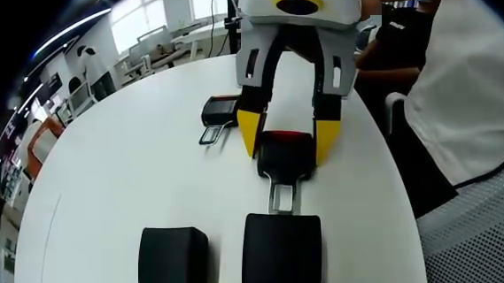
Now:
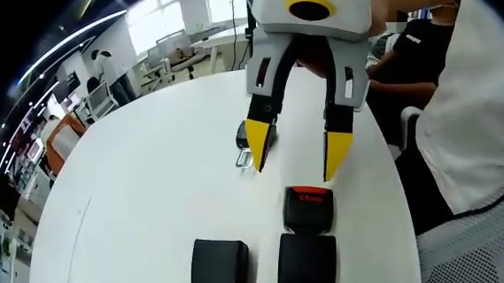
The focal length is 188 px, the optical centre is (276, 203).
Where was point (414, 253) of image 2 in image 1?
[415, 238]
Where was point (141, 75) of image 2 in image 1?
[122, 74]
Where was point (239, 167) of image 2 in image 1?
[204, 144]
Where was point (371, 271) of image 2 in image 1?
[367, 262]
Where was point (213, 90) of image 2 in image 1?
[187, 76]
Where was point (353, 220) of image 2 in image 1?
[341, 200]
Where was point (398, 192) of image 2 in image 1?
[390, 169]
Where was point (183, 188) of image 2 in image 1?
[144, 173]
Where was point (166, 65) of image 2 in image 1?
[147, 62]
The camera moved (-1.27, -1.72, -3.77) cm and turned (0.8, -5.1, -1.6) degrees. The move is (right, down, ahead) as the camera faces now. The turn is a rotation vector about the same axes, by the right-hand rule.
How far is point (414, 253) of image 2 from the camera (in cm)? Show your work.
In image 1: (415, 238)
Lens distortion: too large to triangulate
Depth: about 16.6 cm
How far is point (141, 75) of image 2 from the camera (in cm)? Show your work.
In image 1: (122, 74)
Lens distortion: too large to triangulate
Depth: about 214.8 cm
